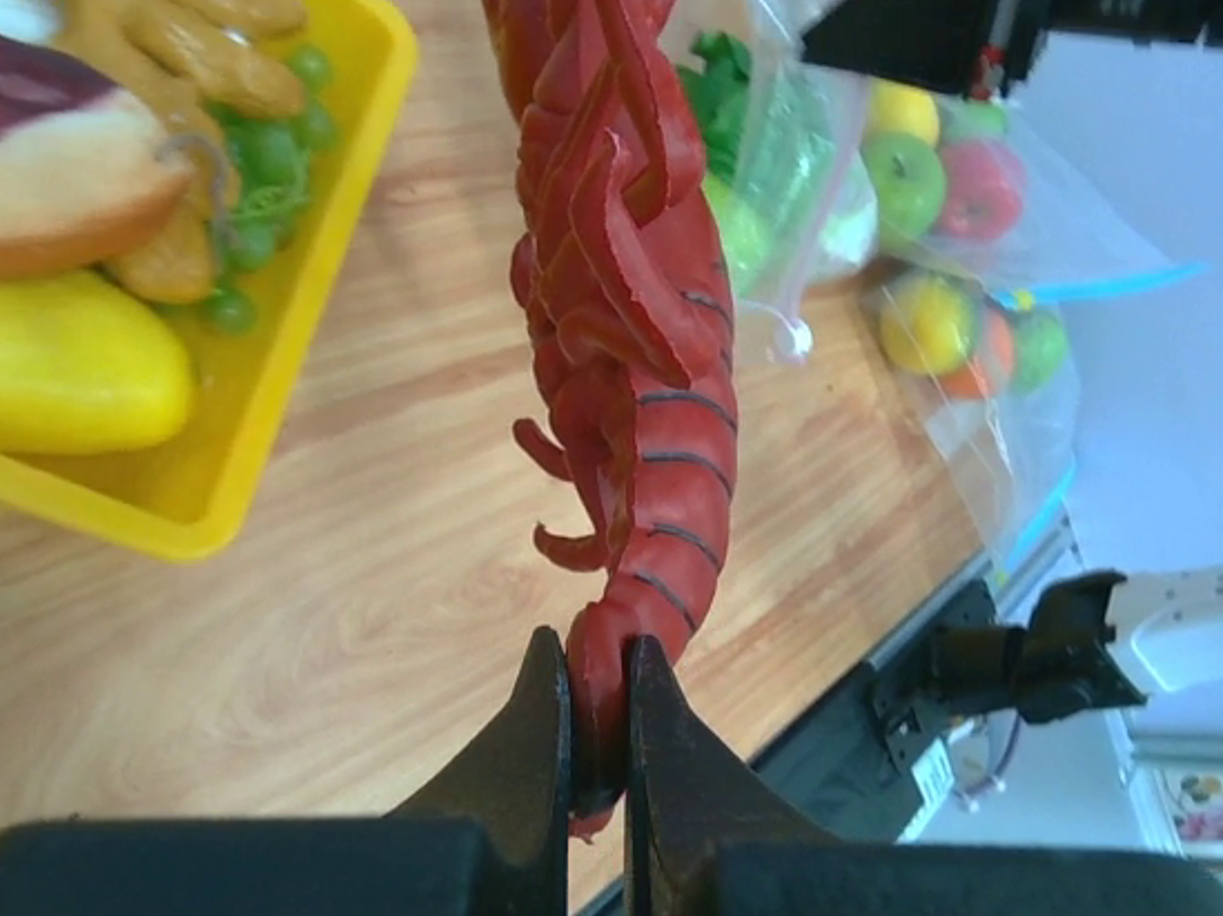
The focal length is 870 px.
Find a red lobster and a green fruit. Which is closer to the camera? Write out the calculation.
Red lobster: pixel (618, 266), depth ≈ 15.4 cm
Green fruit: pixel (903, 166), depth ≈ 61.2 cm
Compare the depths: 15.4 < 61.2
Answer: red lobster
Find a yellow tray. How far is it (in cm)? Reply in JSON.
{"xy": [177, 500], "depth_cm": 29.8}
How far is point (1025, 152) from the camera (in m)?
0.70
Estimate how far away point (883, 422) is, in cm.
67.2
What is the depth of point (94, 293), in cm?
27.7
